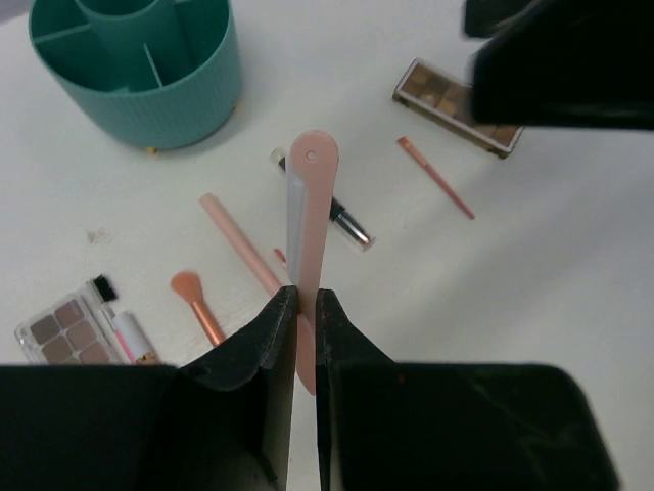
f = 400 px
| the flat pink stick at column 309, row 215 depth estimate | 5 in. |
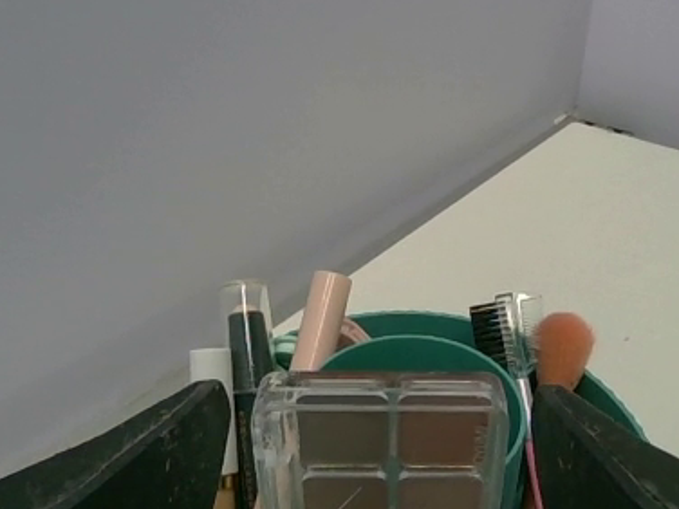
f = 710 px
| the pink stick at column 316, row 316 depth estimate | 9 in. |
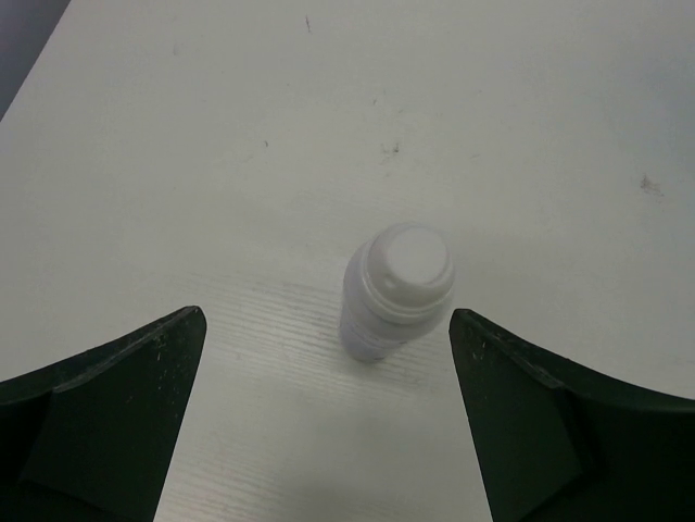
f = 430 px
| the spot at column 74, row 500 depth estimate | 3 in. |
